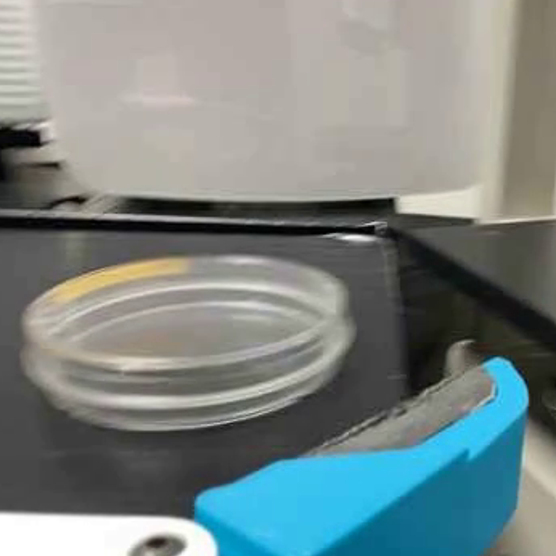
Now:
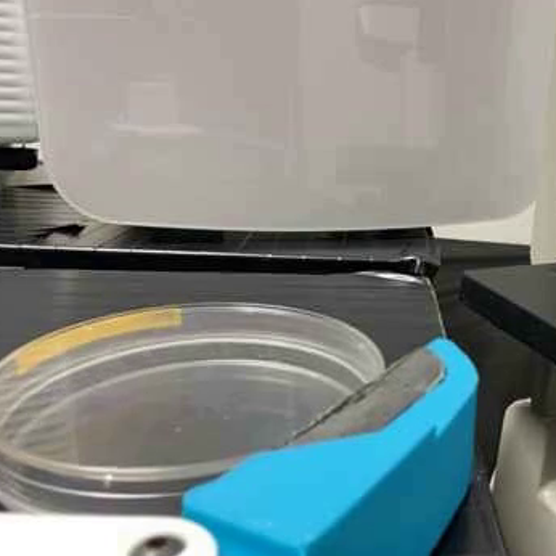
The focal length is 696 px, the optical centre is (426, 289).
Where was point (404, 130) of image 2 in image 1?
[381, 107]
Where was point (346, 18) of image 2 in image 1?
[327, 5]
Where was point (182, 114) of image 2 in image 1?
[181, 93]
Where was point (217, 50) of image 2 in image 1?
[212, 34]
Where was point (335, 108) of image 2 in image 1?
[319, 86]
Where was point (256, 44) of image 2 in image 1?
[247, 28]
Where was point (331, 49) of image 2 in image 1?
[315, 32]
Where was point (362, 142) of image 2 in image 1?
[344, 117]
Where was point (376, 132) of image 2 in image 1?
[357, 108]
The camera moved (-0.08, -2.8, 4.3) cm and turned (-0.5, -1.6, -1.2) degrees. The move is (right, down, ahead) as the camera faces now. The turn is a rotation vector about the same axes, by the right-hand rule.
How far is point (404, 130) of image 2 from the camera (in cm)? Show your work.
Same point in image 1: (381, 107)
Lens distortion: small
Corrected for the turn = (381, 107) rotated by (0.5, 1.6, 1.2) degrees = (404, 100)
Shift in y = 100 − 130 = -30 px
Pixels from centre = 100 − 289 = -189 px
Depth = (focal length × move down − pixels from centre × move ahead) ÷ shift = (696 × (-2.8) − (-189) × 4.3) ÷ (-30) = (-1948.8 − (-812.7)) ÷ (-30) = -1136.1 ÷ (-30) = 37.9 cm
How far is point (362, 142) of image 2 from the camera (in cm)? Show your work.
Same point in image 1: (344, 117)
Lens distortion: small
Corrected for the turn = (344, 117) rotated by (0.5, 1.6, 1.2) degrees = (367, 110)
Shift in y = 110 − 142 = -32 px
Pixels from centre = 110 − 289 = -179 px
Depth = (focal length × move down − pixels from centre × move ahead) ÷ shift = (696 × (-2.8) − (-179) × 4.3) ÷ (-32) = (-1948.8 − (-769.7)) ÷ (-32) = -1179.1 ÷ (-32) = 36.8 cm
